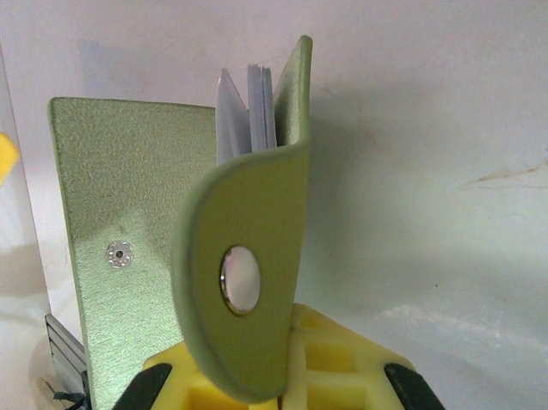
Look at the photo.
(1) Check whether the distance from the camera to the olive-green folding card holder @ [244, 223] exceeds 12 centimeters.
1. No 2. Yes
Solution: 1
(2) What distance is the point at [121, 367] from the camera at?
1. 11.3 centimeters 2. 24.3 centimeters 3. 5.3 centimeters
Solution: 1
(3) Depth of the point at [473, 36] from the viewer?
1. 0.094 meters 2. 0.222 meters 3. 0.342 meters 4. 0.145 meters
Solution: 1
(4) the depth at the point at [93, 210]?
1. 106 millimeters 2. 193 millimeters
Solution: 1
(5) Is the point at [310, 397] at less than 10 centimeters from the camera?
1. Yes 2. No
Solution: 1
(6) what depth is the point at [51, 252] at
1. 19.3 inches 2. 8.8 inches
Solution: 1
